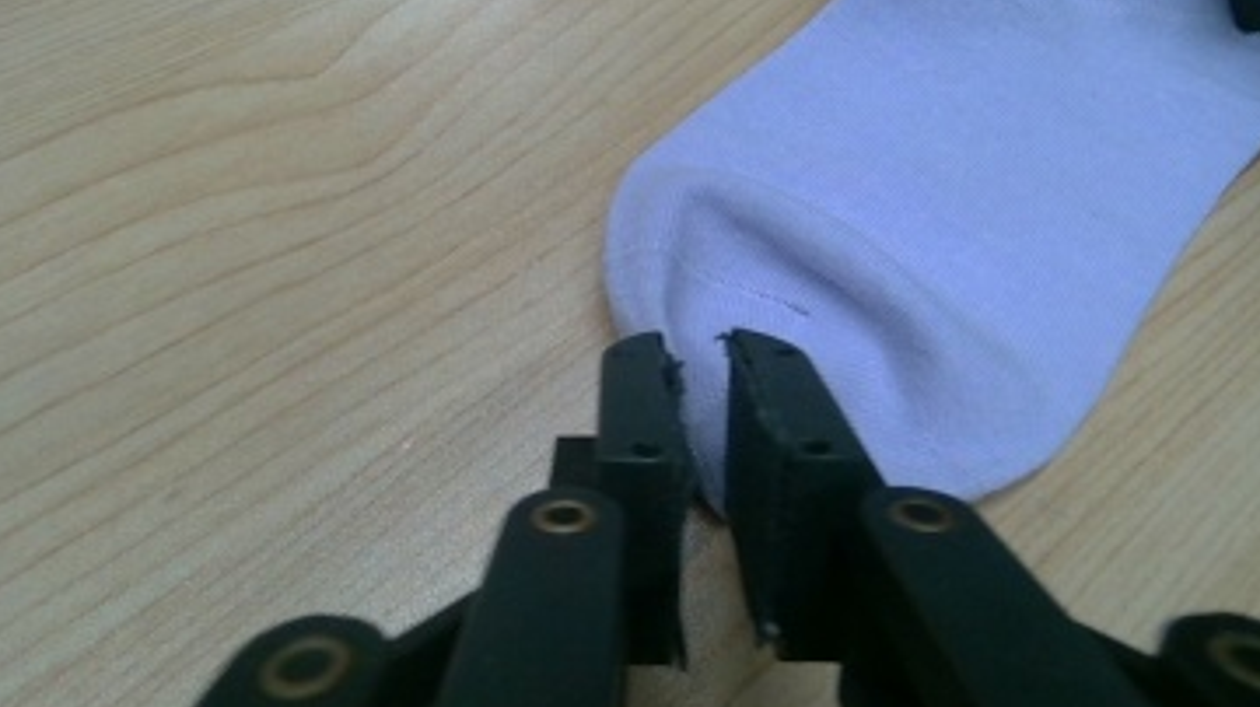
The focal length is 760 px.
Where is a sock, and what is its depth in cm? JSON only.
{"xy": [929, 204], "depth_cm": 13.5}
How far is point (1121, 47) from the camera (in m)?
0.154
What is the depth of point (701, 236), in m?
0.112
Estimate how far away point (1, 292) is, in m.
0.119
